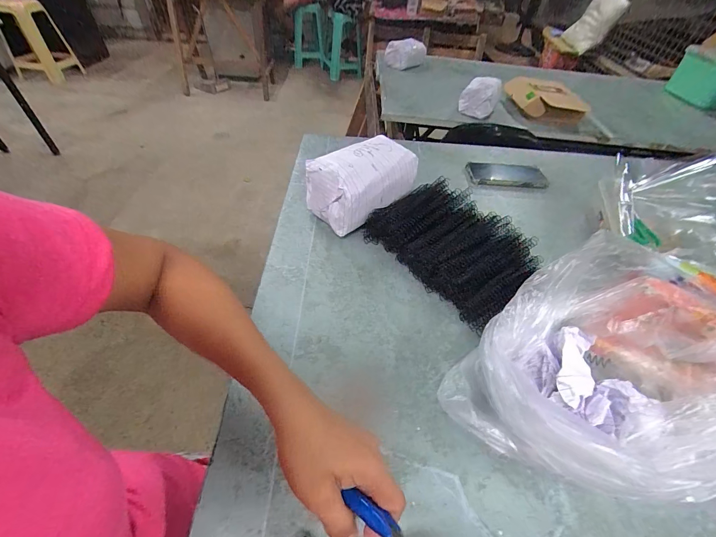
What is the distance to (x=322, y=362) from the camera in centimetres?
40.4

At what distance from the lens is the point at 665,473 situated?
24.2cm

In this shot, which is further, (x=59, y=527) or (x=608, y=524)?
(x=608, y=524)

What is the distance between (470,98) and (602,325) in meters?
1.263

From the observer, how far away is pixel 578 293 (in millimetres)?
404

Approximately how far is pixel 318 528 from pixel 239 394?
15.1 cm

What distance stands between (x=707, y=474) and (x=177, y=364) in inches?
55.99

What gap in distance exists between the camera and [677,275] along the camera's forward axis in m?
0.393

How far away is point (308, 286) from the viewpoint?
0.486m

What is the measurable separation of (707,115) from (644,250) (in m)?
2.411

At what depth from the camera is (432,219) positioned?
53.1 cm

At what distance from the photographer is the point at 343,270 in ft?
1.670

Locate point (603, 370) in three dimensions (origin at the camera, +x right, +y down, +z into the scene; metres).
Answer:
(0.312, 0.129, 0.415)

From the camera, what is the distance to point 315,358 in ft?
1.335

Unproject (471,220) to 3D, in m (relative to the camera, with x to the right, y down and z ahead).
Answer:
(0.184, -0.077, 0.530)

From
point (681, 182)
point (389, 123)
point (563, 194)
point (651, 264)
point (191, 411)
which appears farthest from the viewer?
point (389, 123)

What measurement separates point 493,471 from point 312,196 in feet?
1.509

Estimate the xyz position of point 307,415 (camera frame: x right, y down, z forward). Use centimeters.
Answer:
(-3.9, 11.1, 24.8)

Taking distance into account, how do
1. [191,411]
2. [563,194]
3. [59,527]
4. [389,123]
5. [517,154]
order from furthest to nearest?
[389,123], [191,411], [517,154], [563,194], [59,527]

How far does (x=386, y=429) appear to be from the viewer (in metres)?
0.349

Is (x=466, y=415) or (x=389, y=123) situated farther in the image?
(x=389, y=123)

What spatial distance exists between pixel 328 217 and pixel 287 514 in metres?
0.411

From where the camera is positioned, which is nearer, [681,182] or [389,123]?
[681,182]
